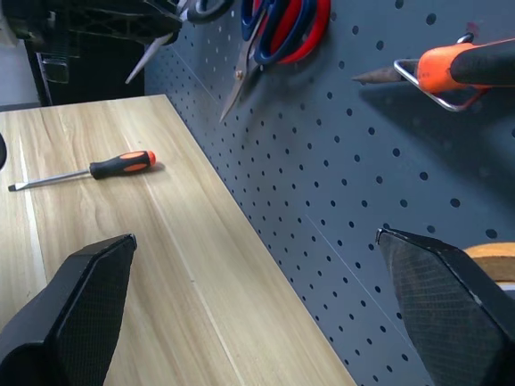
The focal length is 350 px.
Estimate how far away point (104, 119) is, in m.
0.532
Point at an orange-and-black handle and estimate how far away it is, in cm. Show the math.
Position in the image: (132, 162)
Edge pixels: (91, 174), (154, 156)
Span in the image = √((154 - 91)² + (174 - 156)²) = 66 px
True span ≈ 8.3 cm
Distance from the camera = focal length · true span / span in the image = 350 · 8.3 / 66 = 44.0 cm
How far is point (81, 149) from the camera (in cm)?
47.8
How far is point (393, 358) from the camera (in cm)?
28.3
